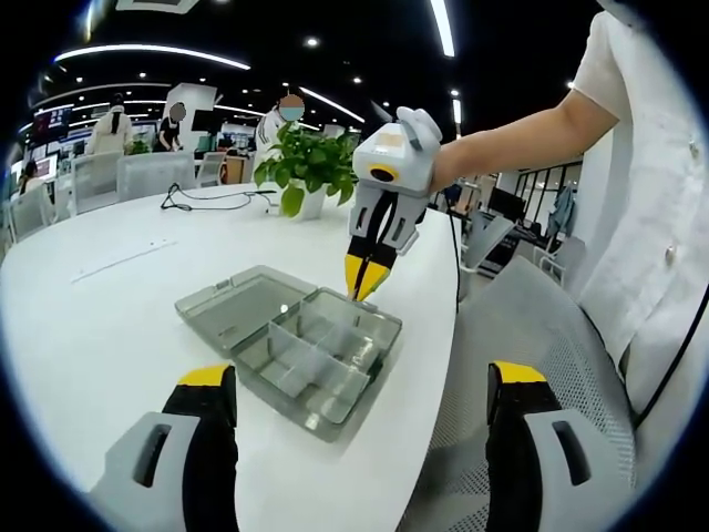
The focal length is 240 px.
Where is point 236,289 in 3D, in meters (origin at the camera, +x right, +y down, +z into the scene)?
(-0.167, 0.034, 0.285)

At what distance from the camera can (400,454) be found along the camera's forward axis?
15.4 cm

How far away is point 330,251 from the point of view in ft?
1.746

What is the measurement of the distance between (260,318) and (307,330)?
0.208 ft

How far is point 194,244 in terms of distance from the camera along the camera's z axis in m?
0.411

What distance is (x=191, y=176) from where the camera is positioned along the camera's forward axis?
872 millimetres

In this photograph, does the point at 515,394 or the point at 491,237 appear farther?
the point at 491,237

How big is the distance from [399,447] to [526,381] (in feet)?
0.491

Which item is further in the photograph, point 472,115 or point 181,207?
point 472,115

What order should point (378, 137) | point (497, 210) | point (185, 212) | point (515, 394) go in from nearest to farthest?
point (515, 394), point (378, 137), point (185, 212), point (497, 210)

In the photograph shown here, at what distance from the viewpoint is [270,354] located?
226 millimetres

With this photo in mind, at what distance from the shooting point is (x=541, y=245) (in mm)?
2268

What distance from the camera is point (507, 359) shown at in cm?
21.7

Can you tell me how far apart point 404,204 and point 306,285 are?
170 mm

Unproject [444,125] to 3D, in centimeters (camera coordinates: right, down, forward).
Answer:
(195.4, -318.0, 440.2)

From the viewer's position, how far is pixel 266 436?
146 millimetres

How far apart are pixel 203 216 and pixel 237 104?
17.452 ft
